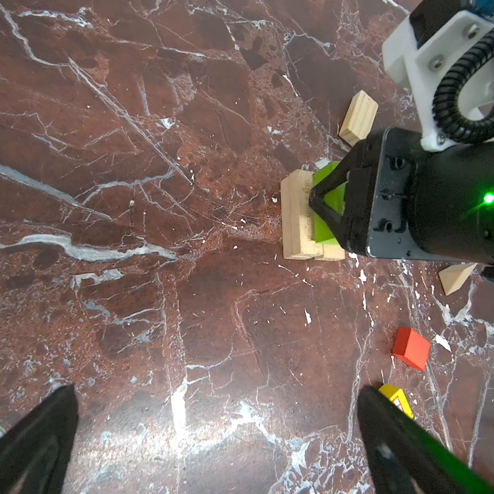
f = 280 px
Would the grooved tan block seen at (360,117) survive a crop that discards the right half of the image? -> no
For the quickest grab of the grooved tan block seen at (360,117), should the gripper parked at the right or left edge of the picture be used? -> right
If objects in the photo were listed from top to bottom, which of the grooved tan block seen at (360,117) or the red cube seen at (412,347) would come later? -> the red cube
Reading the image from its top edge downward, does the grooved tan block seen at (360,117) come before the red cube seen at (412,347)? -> yes
